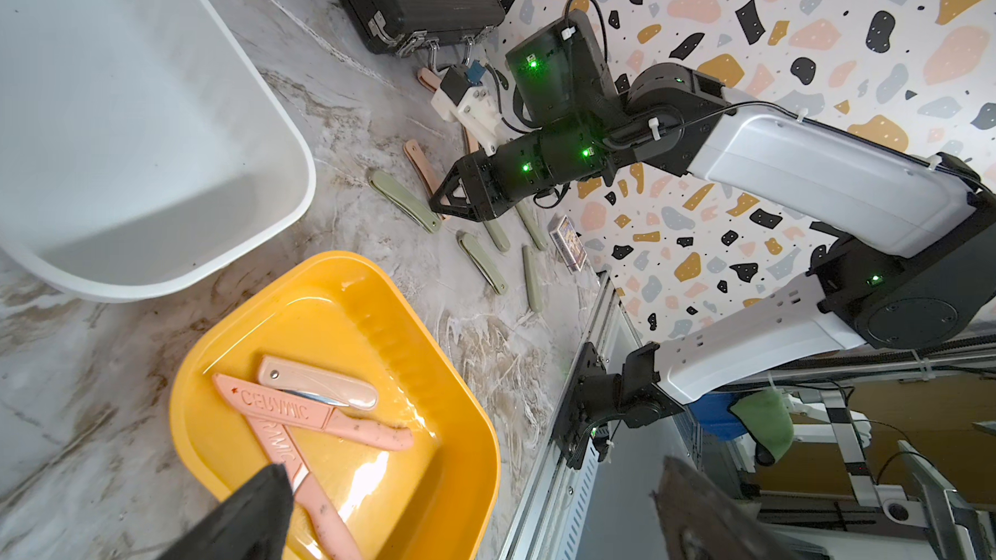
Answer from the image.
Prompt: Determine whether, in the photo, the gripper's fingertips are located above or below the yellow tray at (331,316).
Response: Below.

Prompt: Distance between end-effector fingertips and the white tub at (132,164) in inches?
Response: 11.5

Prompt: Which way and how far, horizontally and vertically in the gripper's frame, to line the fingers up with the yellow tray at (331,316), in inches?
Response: 4.7 to the left; 3.3 down

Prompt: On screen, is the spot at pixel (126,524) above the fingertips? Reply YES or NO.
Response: NO.

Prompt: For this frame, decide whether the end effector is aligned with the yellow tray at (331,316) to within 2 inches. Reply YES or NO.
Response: NO.

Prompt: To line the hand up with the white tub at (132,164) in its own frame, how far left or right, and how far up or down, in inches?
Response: 8.8 to the left; 1.4 up

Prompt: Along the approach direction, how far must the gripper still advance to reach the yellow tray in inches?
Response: 7.8

